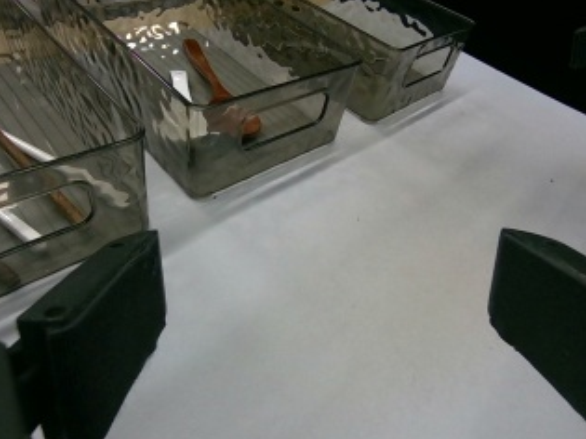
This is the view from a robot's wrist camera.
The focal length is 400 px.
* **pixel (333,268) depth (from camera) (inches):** 10.5
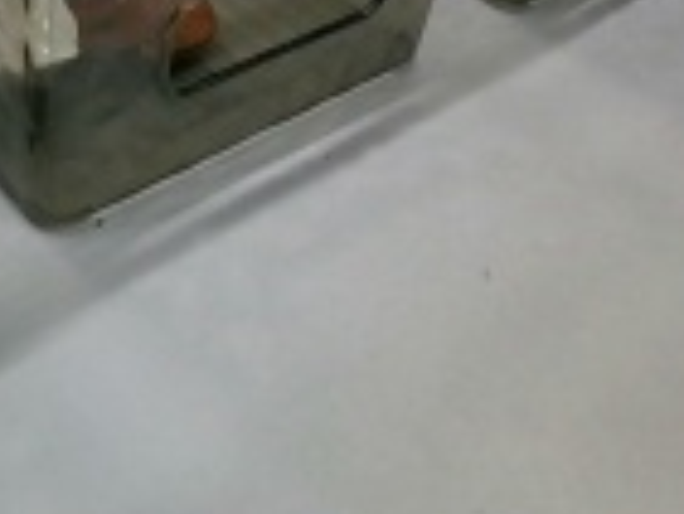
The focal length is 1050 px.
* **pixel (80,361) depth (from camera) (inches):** 9.7
